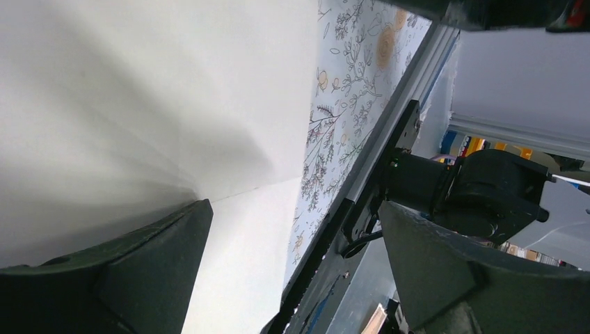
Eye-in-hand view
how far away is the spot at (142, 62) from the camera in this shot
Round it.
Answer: about 11 centimeters
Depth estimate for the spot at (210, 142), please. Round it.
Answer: about 14 centimeters
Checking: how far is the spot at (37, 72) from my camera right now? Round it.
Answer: about 9 centimeters
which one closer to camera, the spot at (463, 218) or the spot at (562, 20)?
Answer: the spot at (562, 20)
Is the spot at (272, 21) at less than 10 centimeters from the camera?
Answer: no
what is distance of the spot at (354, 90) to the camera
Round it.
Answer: about 25 centimeters
